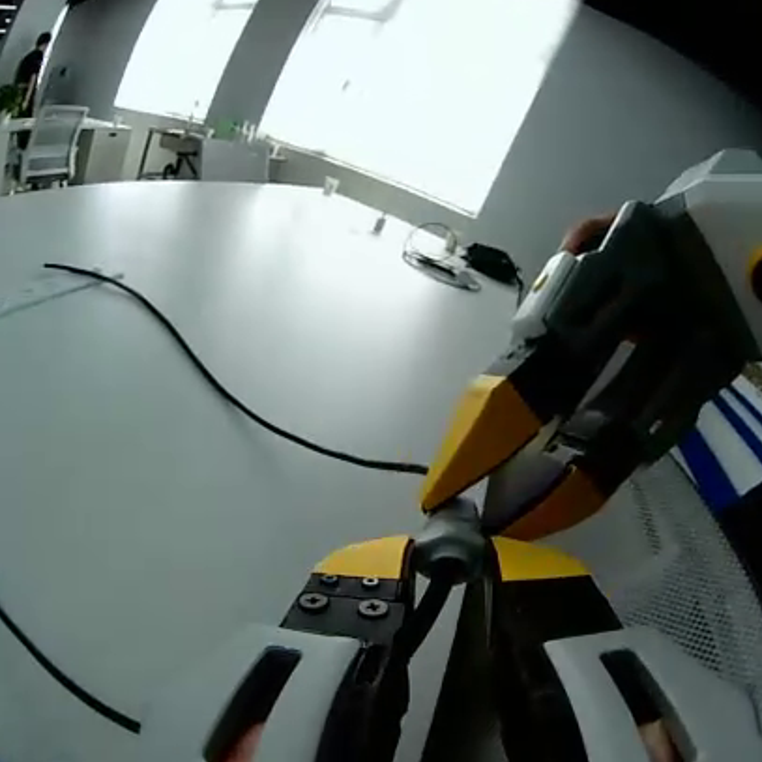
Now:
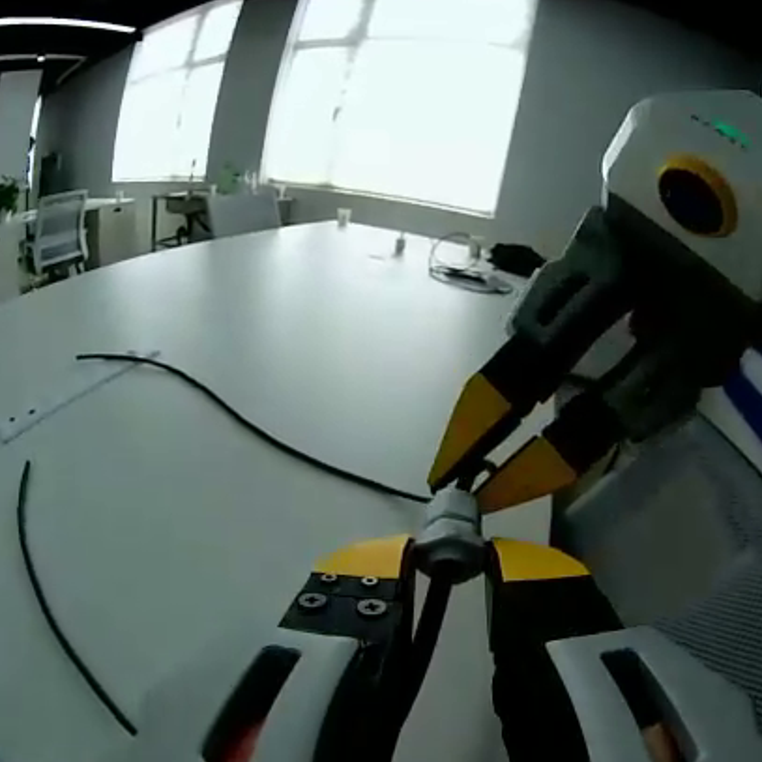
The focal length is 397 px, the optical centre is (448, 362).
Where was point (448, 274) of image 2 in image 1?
[420, 261]
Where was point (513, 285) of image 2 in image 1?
[482, 284]
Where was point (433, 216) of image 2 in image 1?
[416, 203]
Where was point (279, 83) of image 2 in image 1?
[300, 43]
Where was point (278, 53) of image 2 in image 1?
[306, 13]
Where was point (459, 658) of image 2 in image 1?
hidden
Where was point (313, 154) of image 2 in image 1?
[315, 119]
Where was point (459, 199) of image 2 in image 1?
[445, 193]
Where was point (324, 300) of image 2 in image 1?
[298, 261]
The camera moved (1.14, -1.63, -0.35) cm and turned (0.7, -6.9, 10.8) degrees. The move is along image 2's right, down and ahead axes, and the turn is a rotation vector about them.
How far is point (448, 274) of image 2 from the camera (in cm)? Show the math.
Same point in image 1: (420, 261)
Lens distortion: small
Corrected for the turn = (420, 261) rotated by (-0.7, 6.9, -10.8) degrees = (450, 269)
Parallax in y = 269 - 274 = -5 px, too small to triangulate
Estimated depth ≈ 127.2 cm
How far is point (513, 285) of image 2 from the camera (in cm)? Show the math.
Same point in image 1: (482, 284)
Lens distortion: small
Corrected for the turn = (482, 284) rotated by (-0.7, 6.9, -10.8) degrees = (515, 278)
Parallax in y = 278 - 285 = -7 px, too small to triangulate
Estimated depth ≈ 131.4 cm
